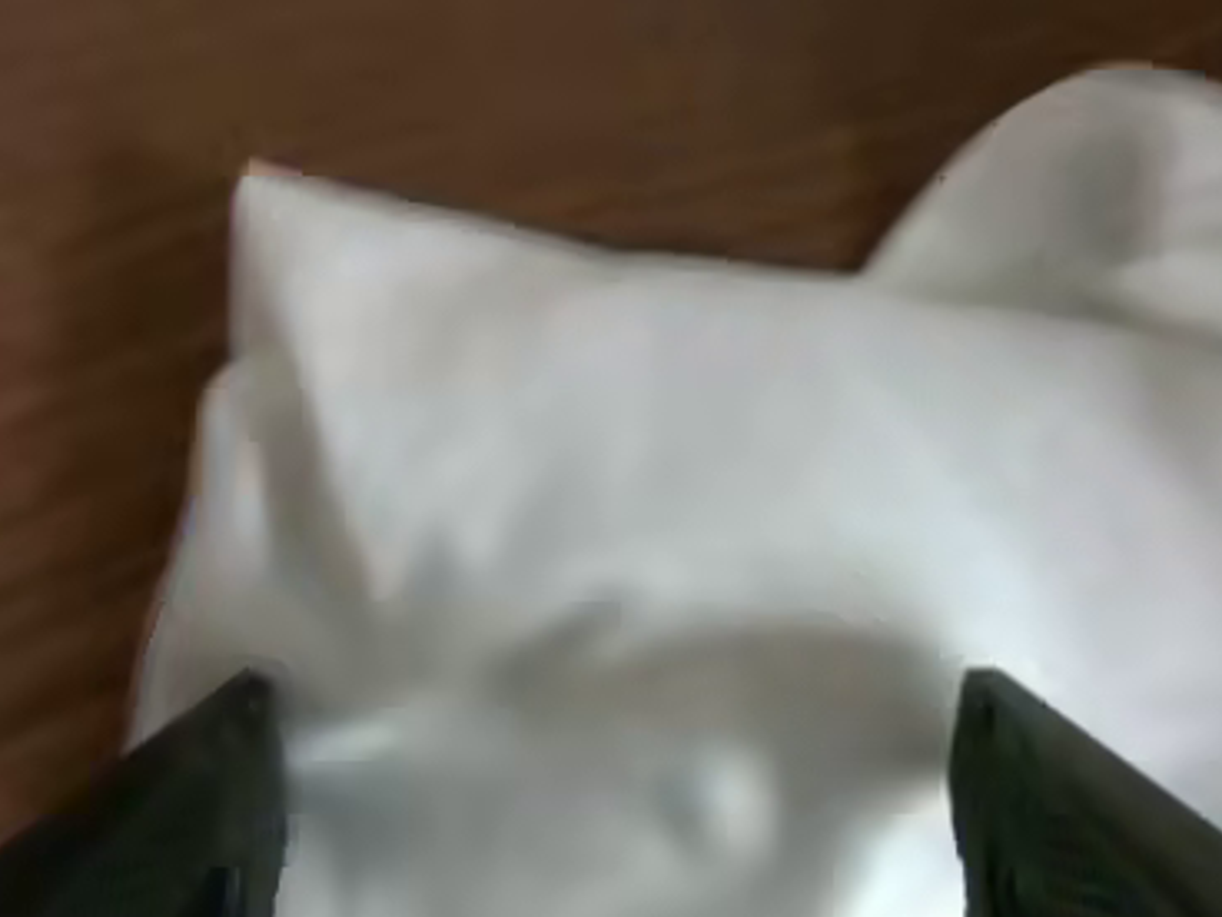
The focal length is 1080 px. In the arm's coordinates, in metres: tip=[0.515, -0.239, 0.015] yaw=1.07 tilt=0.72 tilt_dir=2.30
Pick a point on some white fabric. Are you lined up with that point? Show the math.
White fabric: pixel (1207, 446)
Spot straight below the gripper: (595, 723)
Error right in the picture ≈ 0.070 m
Error up in the picture ≈ 0.028 m
Picture right, in the arm's axes = (cos(yaw), sin(yaw)) = (cos(1.07), sin(1.07)) = (0.480, 0.877)
Picture up, in the arm's axes = (-sin(yaw), cos(yaw)) = (-0.877, 0.480)
Move = error right · picture right + error up · picture up = 0.070 · (0.480, 0.877) + 0.028 · (-0.877, 0.480) = (0.009, 0.075) m
New position = tip + move = (0.515, -0.239) + (0.009, 0.075) = (0.524, -0.164) m
Length of the move = √(0.009² + 0.075²) = 0.076 m
Lined up (within 0.02 m)? 0.076 ≥ 0.02, so no
